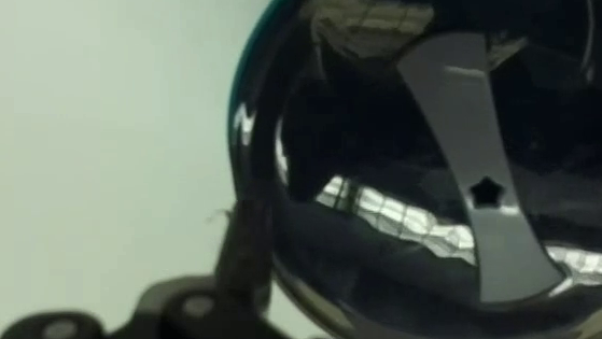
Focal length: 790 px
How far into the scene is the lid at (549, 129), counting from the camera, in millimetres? Around 165 mm.
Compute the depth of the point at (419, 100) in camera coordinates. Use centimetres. 16.5 cm.
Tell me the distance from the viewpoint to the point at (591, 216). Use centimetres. I'd say 17.3 cm.
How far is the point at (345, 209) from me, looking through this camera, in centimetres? The depth is 17.9 cm.
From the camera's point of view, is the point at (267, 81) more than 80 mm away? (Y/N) Y
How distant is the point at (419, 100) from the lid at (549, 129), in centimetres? Somewhere around 2.8 cm.
